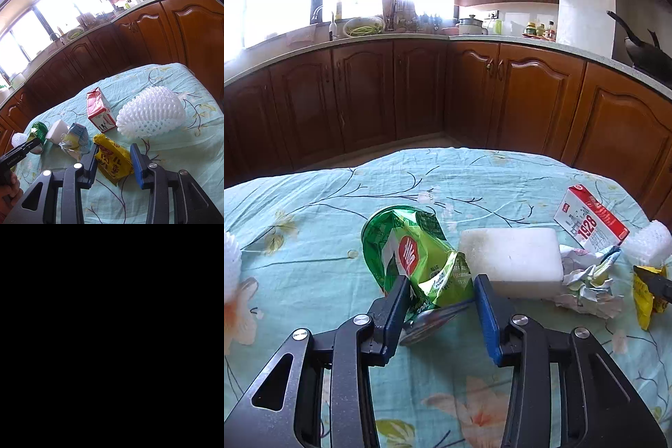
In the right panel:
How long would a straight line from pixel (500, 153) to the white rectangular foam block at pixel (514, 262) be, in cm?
About 37.3 centimetres.
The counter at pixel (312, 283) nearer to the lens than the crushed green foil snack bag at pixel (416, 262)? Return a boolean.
False
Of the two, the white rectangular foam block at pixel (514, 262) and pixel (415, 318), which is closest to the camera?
Pixel (415, 318).
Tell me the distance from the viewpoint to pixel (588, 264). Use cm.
About 14.3 centimetres.
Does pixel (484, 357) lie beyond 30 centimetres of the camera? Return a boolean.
False
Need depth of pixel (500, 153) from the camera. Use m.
About 0.456 metres.
